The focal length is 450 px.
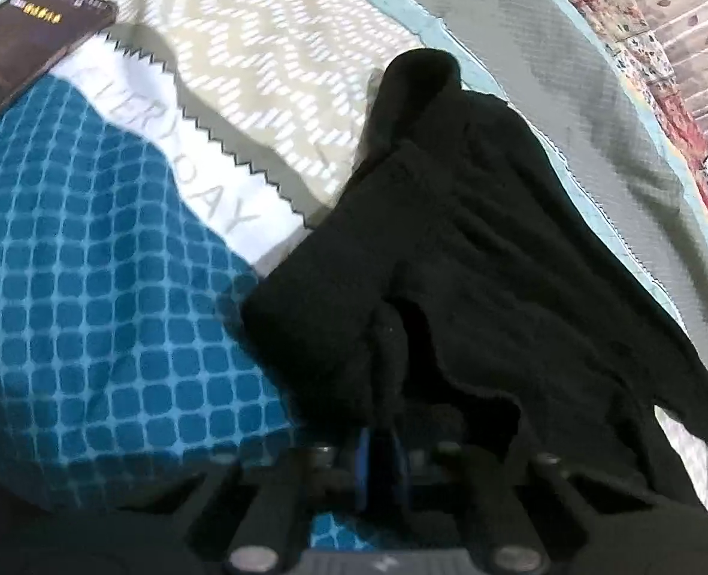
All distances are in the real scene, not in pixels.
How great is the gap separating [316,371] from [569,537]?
0.368 ft

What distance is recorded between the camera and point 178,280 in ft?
0.528

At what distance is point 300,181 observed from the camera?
224 mm

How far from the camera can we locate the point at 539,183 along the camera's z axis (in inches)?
12.24

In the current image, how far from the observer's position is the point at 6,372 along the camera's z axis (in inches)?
4.78

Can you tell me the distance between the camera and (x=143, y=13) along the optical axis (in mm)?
200

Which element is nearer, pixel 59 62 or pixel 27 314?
pixel 27 314

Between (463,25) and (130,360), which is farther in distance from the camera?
(463,25)

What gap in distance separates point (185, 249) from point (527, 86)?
503mm

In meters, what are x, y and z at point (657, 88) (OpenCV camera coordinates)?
(0.692, -0.484, 0.785)

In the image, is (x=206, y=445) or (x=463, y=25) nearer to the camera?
(x=206, y=445)

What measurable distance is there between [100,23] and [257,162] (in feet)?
0.444

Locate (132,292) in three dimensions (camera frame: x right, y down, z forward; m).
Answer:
(-0.081, 0.001, 0.148)

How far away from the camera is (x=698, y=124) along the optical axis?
3.373 feet

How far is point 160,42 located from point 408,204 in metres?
0.160

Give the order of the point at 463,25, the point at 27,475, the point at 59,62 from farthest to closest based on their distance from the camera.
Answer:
the point at 463,25, the point at 59,62, the point at 27,475

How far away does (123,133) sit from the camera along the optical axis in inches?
6.80

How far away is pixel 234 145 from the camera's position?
0.211 m

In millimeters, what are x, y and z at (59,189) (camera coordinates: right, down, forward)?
(-119, -41, 148)

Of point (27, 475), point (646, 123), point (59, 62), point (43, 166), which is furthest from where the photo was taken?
point (646, 123)

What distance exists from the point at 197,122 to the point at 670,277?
0.671 metres

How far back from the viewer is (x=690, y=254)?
1.958 feet

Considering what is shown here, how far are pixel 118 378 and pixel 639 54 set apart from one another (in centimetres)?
110.8
